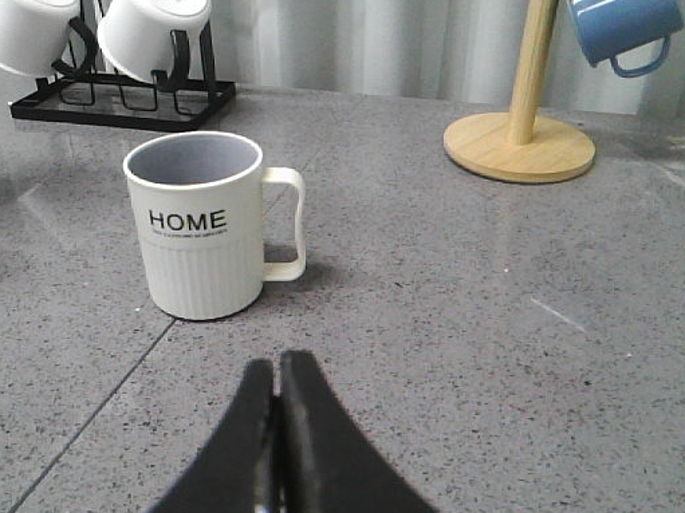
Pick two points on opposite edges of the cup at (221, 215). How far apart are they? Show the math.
True span ≈ 11.5 cm
Endpoints: (204, 132), (241, 309)
Apparent span = √((241 - 204)² + (309 - 132)²) = 181 px
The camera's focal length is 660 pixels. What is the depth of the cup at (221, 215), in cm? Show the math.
Depth = focal length · true span / apparent span = 660 · 11.5 / 181 = 41.9 cm
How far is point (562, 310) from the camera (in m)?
0.411
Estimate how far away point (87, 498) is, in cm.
30.5
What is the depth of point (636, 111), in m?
0.715
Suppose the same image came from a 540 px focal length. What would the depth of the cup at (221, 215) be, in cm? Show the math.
Depth = focal length · true span / apparent span = 540 · 11.5 / 181 = 34.3 cm
